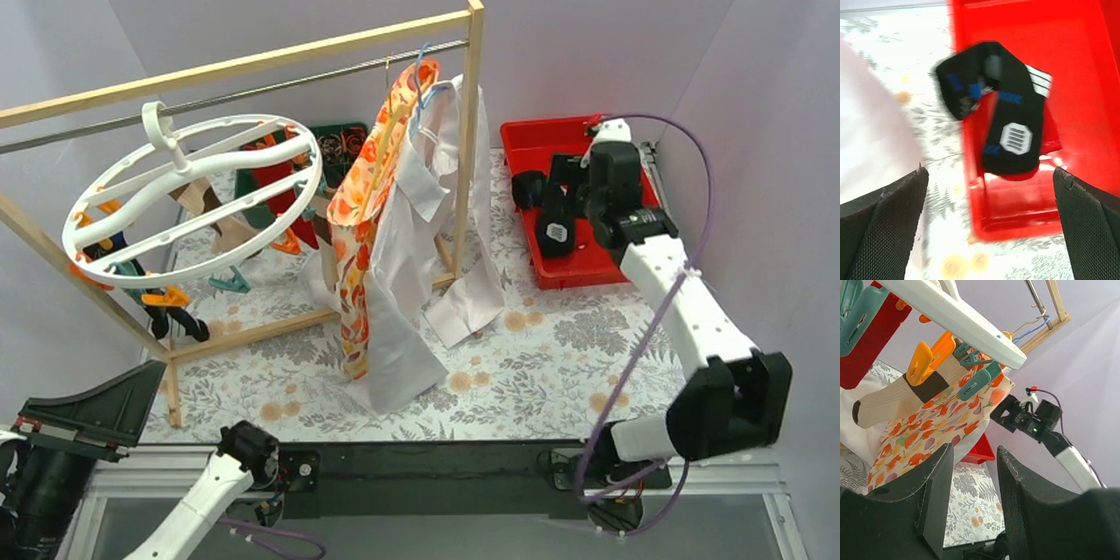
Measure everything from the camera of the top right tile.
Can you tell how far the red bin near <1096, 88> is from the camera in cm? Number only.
39.3
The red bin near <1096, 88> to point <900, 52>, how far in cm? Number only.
37.2
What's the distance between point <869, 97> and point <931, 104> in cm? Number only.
17.8
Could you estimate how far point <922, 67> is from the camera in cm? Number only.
43.8
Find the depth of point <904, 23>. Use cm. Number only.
46.4
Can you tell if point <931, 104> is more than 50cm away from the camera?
No
